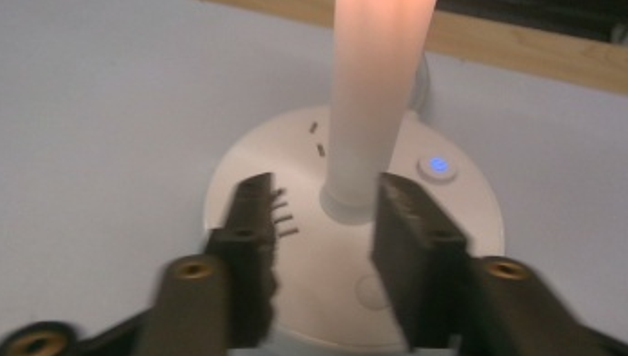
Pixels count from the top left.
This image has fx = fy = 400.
Where in the image can you see a small blue light? Write "absent" for anything that's not in the picture.

(436,166)

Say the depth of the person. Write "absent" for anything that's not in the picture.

absent

The surface at (476,33) to the surface at (351,39), how far?

28.2 cm

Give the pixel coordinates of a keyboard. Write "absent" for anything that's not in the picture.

absent

